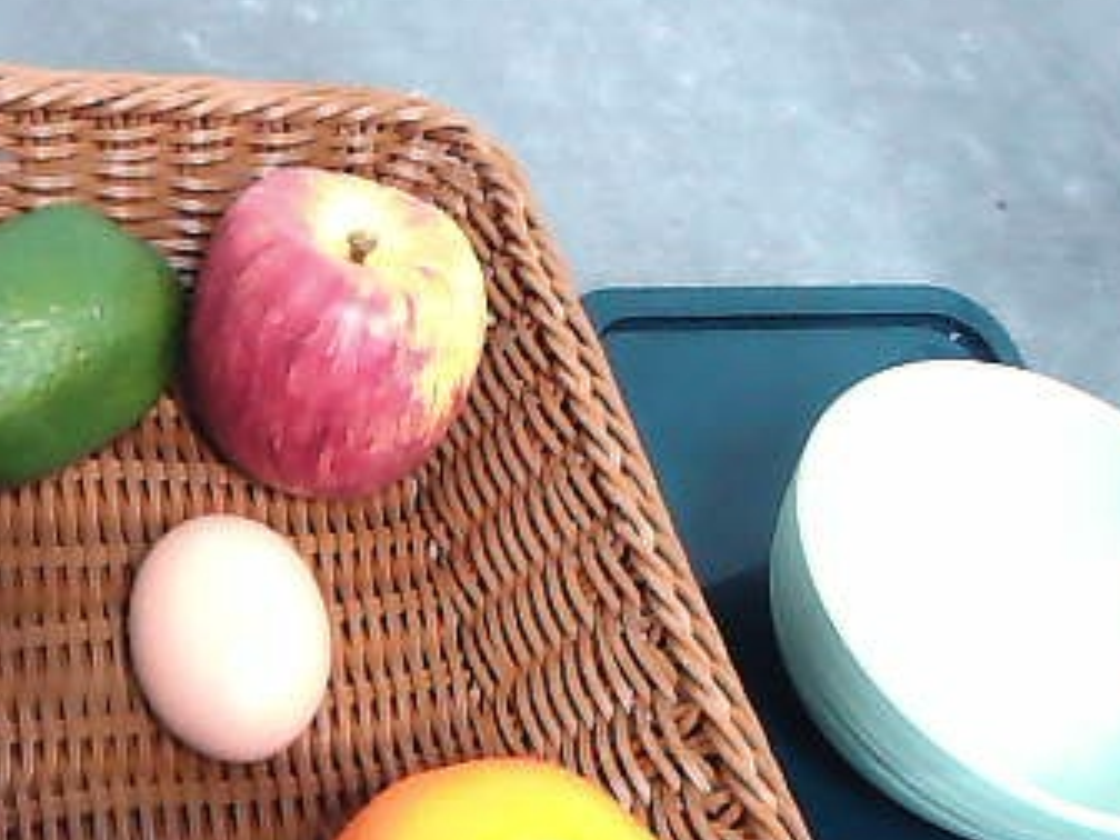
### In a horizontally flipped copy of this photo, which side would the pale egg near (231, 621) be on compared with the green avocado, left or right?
left

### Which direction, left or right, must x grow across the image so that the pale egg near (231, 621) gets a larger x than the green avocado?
right

